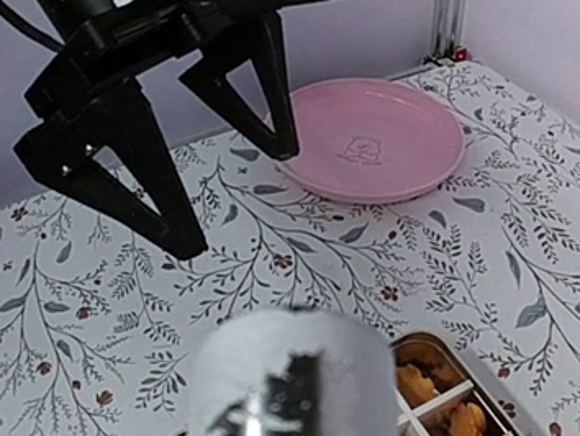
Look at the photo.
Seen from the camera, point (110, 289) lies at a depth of 43.5 centimetres.
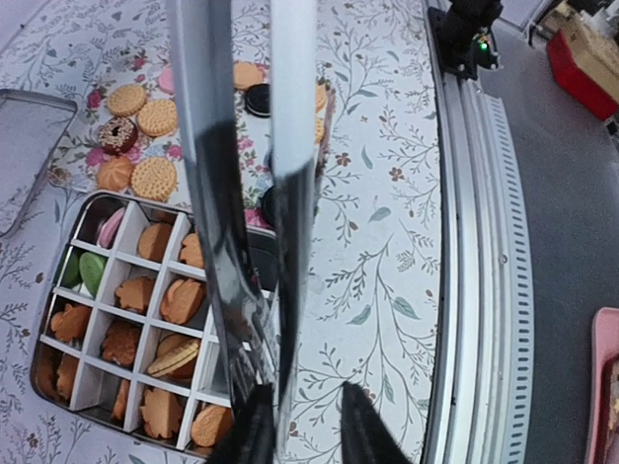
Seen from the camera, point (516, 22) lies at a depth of 59.5 centimetres.
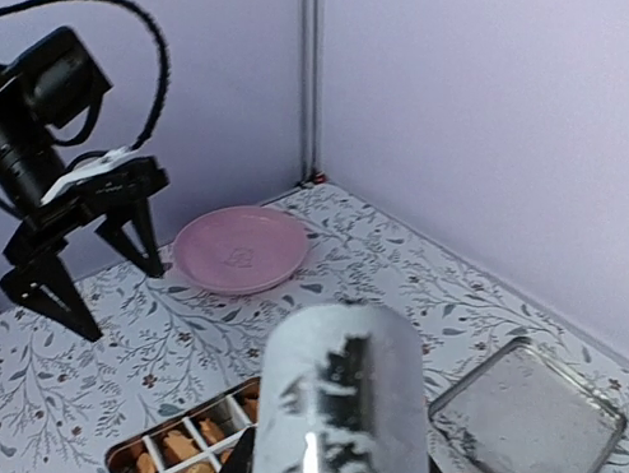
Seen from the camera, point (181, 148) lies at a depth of 67.9 centimetres.
